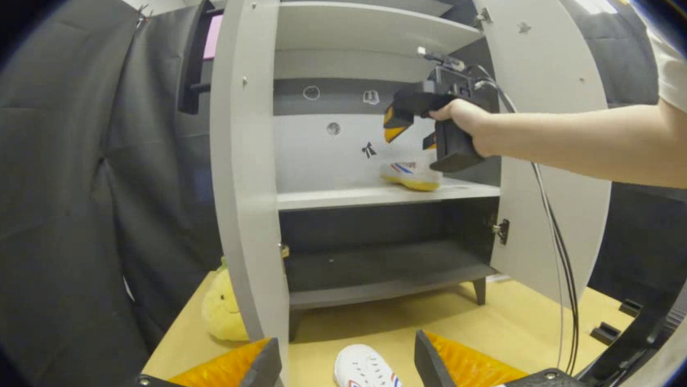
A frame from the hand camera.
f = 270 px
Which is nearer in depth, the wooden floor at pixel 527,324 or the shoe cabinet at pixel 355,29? The wooden floor.
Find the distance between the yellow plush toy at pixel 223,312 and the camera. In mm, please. Approx. 410 millimeters.
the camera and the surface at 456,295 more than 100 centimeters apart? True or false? False.
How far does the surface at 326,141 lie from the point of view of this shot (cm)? Approx. 64.9 centimeters.
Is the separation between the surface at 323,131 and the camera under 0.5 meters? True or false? False.
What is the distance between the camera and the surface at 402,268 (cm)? Approx. 54.1 centimeters.
